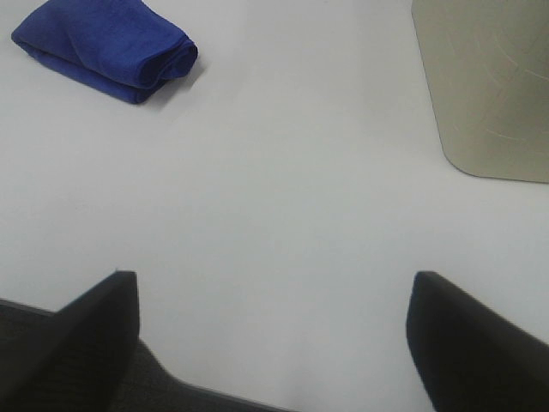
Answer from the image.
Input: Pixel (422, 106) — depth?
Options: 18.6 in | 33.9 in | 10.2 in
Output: 18.6 in
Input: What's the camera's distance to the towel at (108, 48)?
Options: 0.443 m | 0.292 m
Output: 0.443 m
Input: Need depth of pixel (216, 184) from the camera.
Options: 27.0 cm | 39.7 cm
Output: 39.7 cm
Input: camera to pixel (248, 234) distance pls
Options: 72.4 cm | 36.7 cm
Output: 36.7 cm
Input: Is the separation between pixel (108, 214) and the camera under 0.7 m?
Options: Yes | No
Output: Yes
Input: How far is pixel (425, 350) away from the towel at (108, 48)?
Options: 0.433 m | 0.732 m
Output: 0.433 m
